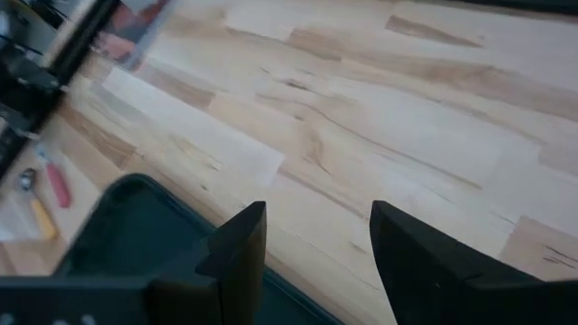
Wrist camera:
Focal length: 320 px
[request] The point at [86, 202] is less than 20 cm from camera, true?
[reply] No.
[request] How much farther off is the point at [576, 93] than the point at [255, 270]? [centimetres]
[reply] 16.8
[request] Looking at this photo, what's the depth of the point at [197, 253]? [centimetres]
[reply] 6.9
[request] Given the point at [76, 181] and the point at [62, 62], return the one farther from the camera.
[reply] point at [62, 62]
